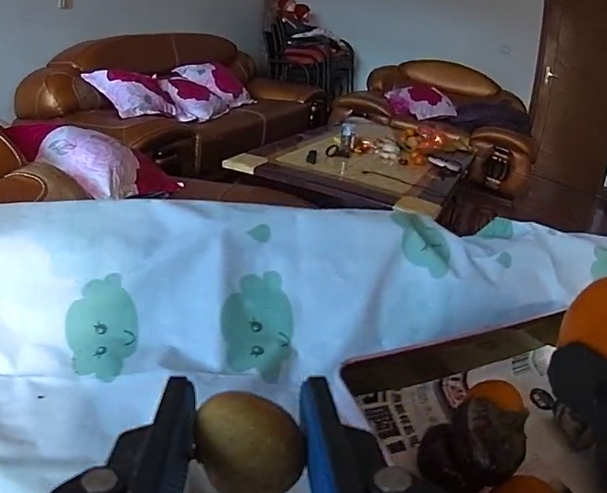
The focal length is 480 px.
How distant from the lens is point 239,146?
2.575m

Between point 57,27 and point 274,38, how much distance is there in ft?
6.890

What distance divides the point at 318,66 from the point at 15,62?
8.116 ft

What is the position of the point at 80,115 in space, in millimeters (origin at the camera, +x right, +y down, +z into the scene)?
(-1074, -661, 2064)

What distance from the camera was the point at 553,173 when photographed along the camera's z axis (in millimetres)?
3947

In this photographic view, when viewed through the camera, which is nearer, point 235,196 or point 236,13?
point 235,196

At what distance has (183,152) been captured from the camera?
2.151 m

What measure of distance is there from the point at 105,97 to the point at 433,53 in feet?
9.830

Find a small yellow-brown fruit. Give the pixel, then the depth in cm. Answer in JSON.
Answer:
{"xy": [250, 457], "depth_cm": 9.4}

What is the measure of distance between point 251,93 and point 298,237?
10.730 feet

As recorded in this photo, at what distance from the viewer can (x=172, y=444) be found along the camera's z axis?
0.281 ft

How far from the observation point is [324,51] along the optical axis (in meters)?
3.761

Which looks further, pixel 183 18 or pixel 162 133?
pixel 183 18

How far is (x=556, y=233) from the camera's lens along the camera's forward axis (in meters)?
0.338

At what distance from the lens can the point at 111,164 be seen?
3.925 ft

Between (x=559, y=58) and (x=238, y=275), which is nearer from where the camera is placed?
(x=238, y=275)

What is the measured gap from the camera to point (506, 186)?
310.9 centimetres

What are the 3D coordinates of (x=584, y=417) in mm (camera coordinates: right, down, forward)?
(79, 45, 108)

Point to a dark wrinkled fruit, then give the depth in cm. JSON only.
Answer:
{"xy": [474, 451], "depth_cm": 17.0}
